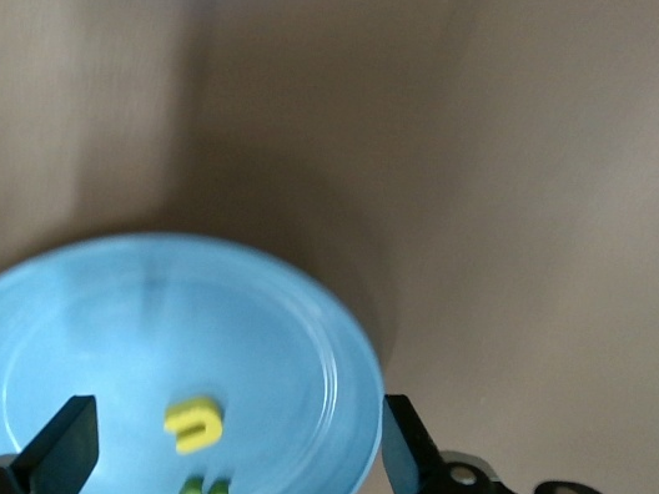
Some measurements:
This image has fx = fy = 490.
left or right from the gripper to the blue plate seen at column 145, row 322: left
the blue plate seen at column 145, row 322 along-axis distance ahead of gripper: 0.037 m
